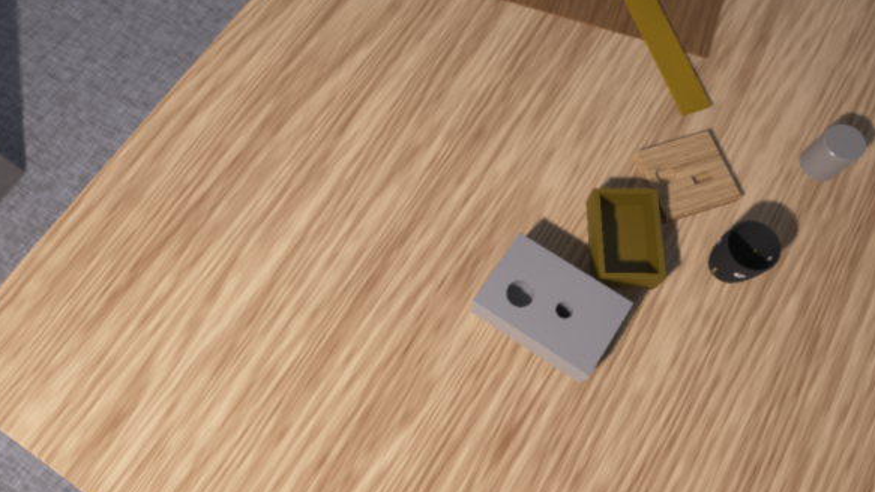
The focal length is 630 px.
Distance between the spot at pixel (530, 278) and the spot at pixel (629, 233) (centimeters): 11
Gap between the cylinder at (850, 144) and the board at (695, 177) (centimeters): 7
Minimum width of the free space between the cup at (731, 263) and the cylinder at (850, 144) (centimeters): 10
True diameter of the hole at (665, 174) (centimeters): 2
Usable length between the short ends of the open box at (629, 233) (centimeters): 7
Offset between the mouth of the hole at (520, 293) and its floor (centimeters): 2
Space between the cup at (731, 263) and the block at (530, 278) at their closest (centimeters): 9
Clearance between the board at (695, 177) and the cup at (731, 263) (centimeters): 3
